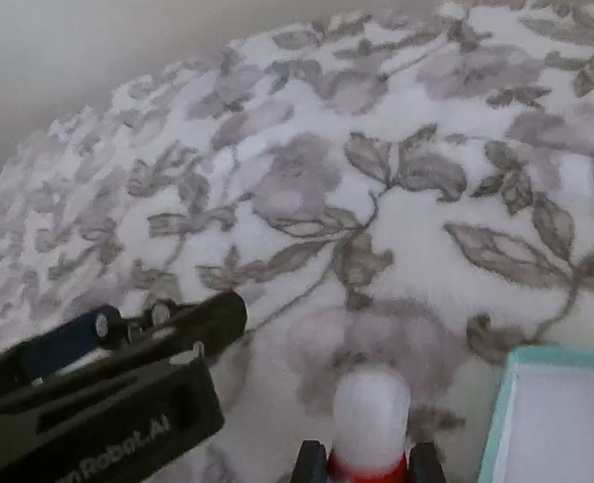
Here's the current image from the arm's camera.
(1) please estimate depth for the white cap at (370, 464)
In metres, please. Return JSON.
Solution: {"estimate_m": 0.100}
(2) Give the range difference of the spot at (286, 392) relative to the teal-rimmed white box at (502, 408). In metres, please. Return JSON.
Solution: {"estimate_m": 0.069}
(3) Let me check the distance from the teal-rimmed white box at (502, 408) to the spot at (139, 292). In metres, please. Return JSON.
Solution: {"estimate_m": 0.226}
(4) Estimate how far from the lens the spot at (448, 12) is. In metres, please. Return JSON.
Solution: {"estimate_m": 0.289}
